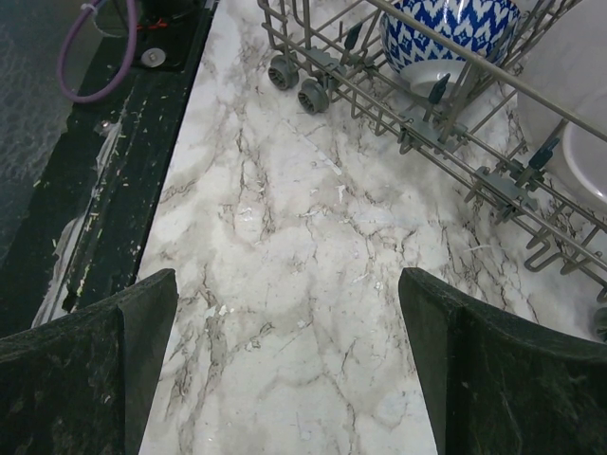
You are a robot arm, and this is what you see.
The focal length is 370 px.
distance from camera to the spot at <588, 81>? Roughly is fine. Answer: 207 mm
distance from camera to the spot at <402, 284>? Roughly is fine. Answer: 147 mm
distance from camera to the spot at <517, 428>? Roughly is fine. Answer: 72 mm
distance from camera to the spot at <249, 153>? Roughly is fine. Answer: 381 mm
